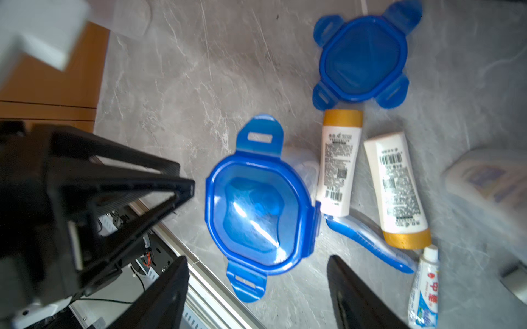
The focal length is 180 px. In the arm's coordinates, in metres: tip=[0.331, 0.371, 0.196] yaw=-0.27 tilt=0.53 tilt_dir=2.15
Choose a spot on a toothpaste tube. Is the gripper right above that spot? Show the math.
Toothpaste tube: pixel (425, 288)
Where the gripper would land: (278, 235)
Error right in the picture ≈ 0.130 m
Error up in the picture ≈ -0.094 m
Picture right, in the arm's axes = (cos(yaw), sin(yaw)) = (cos(-0.27), sin(-0.27)) = (0.964, -0.267)
Picture up, in the arm's axes = (-sin(yaw), cos(yaw)) = (0.267, 0.964)
Move = error right · picture right + error up · picture up = 0.130 · (0.964, -0.267) + (-0.094) · (0.267, 0.964) = (0.100, -0.125) m
Goal = tip + move = (0.331, 0.371) + (0.100, -0.125) = (0.431, 0.246) m
Distance to move = √(0.100² + (-0.125)²) = 0.160 m
Lined up (within 0.02 m)? 0.160 ≥ 0.02, so no
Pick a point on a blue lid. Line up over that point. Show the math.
Blue lid: pixel (260, 214)
Where the gripper would land: (278, 235)
Error right in the picture ≈ -0.013 m
Error up in the picture ≈ 0.013 m
Picture right, in the arm's axes = (cos(yaw), sin(yaw)) = (cos(-0.27), sin(-0.27)) = (0.964, -0.267)
Picture up, in the arm's axes = (-sin(yaw), cos(yaw)) = (0.267, 0.964)
Move = error right · picture right + error up · picture up = -0.013 · (0.964, -0.267) + 0.013 · (0.267, 0.964) = (-0.009, 0.016) m
Goal = tip + move = (0.331, 0.371) + (-0.009, 0.016) = (0.322, 0.387) m
Distance to move = √((-0.009)² + 0.016²) = 0.018 m
Lined up before moving (within 0.02 m)? 0.018 < 0.02, so yes
